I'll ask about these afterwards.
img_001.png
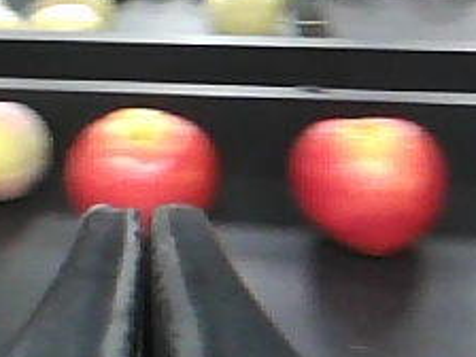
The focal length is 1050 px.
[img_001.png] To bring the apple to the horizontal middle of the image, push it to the left.
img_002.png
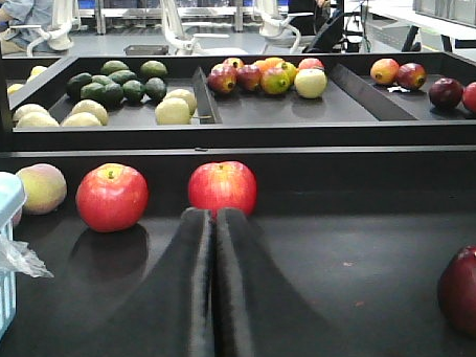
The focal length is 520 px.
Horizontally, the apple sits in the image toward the left.
